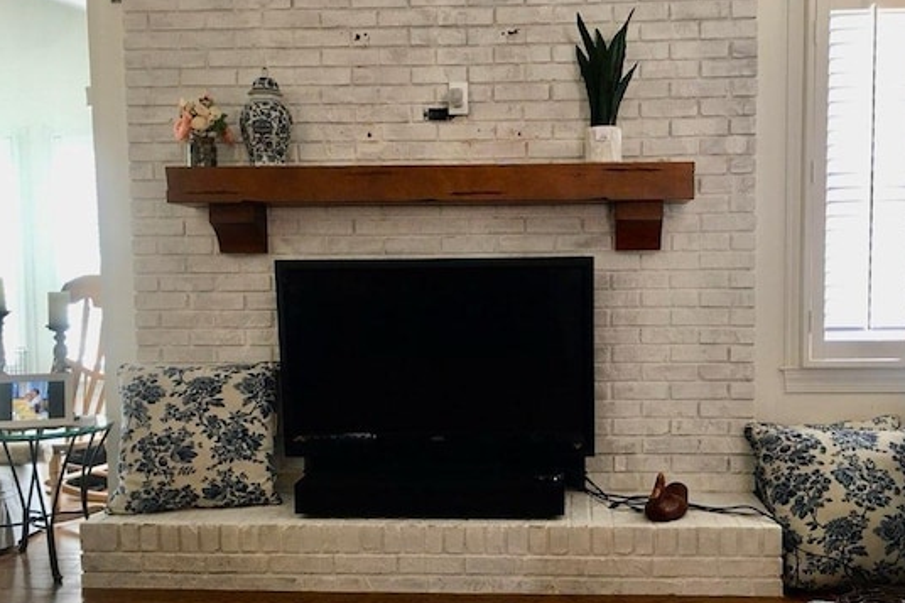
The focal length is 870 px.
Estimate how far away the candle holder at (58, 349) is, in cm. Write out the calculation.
Edge pixels: (57, 325), (59, 373)
Actual size: about 21.2 cm
Apparent size = sqrt((59 - 57)^2 + (373 - 325)^2) = 48 px
Depth = focal length * actual size / apparent size = 870 * 21.2 / 48 = 384.2 cm
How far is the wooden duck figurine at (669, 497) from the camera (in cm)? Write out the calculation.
Edge pixels: (661, 472), (661, 523)
Actual size: about 17.7 cm
Apparent size = 523 - 472 = 51 px
Depth = focal length * actual size / apparent size = 870 * 17.7 / 51 = 301.9 cm
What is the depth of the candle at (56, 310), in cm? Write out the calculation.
Edge pixels: (57, 291), (57, 330)
Actual size: about 16.7 cm
Apparent size = 330 - 291 = 39 px
Depth = focal length * actual size / apparent size = 870 * 16.7 / 39 = 372.5 cm
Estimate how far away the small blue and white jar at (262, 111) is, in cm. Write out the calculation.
Edge pixels: (265, 68), (265, 165)
Actual size: about 35.5 cm
Apparent size = 165 - 68 = 97 px
Depth = focal length * actual size / apparent size = 870 * 35.5 / 97 = 318.4 cm
